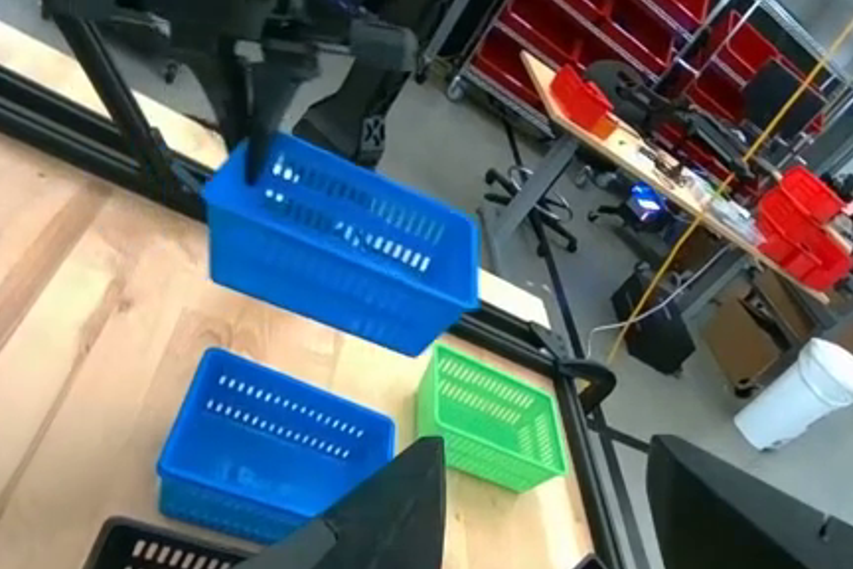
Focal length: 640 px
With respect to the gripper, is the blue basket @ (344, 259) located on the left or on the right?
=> left
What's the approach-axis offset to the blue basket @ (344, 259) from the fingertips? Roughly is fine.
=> roughly 21 cm
